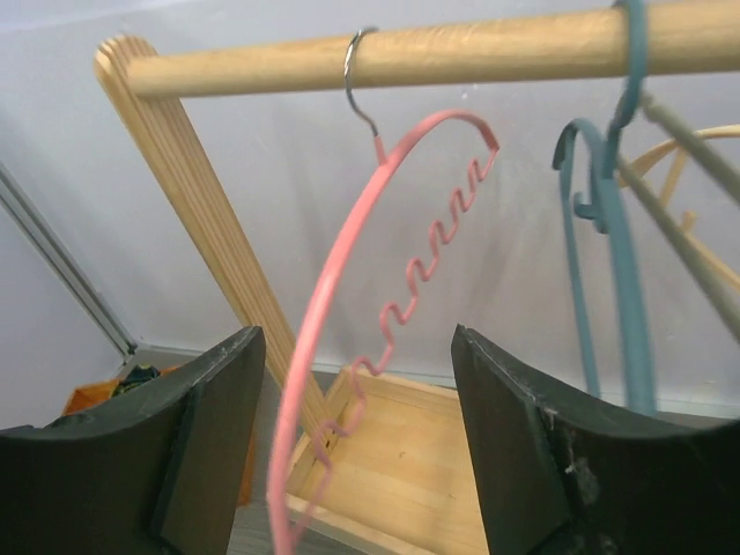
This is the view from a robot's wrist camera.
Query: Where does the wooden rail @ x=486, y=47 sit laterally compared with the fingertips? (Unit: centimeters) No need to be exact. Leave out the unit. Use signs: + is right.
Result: 6
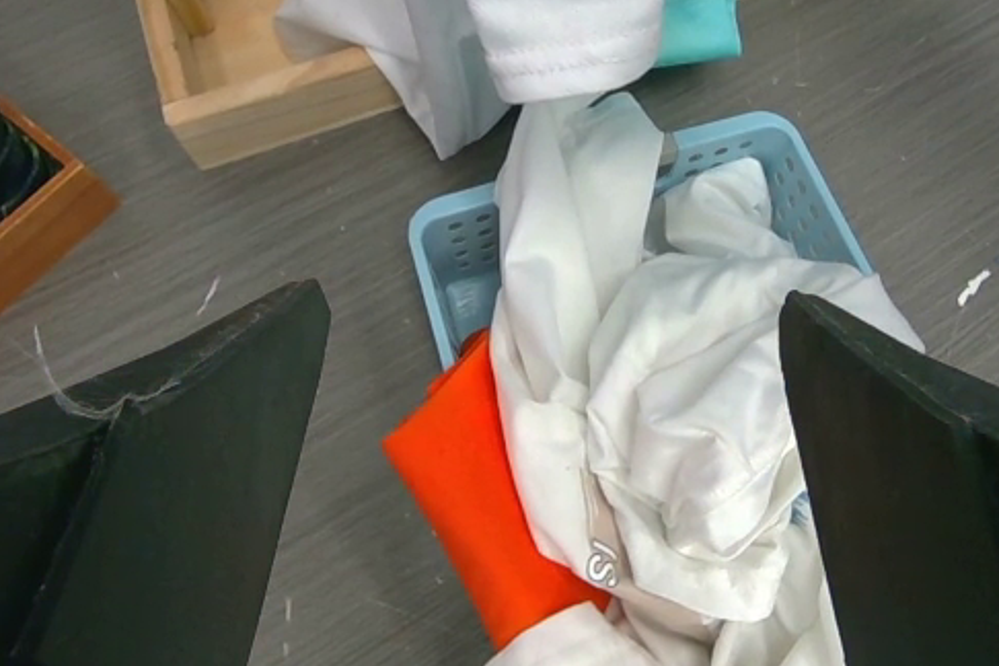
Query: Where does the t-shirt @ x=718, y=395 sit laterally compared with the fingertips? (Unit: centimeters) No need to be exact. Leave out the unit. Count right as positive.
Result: 6
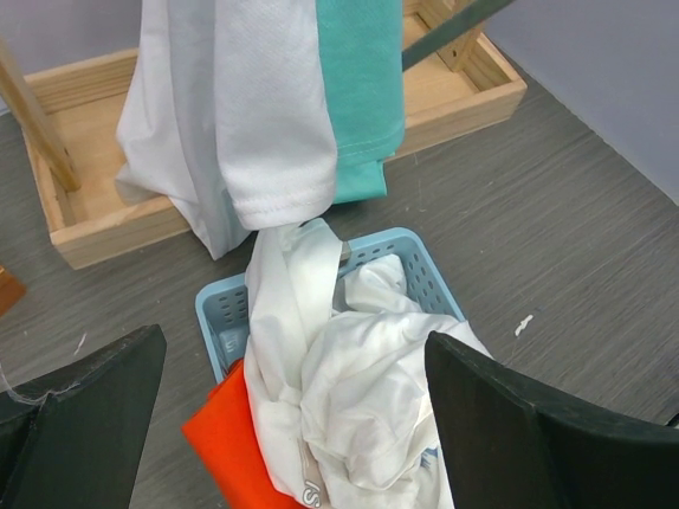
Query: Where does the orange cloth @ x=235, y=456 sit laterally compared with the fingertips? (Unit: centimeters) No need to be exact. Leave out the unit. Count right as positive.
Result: -4
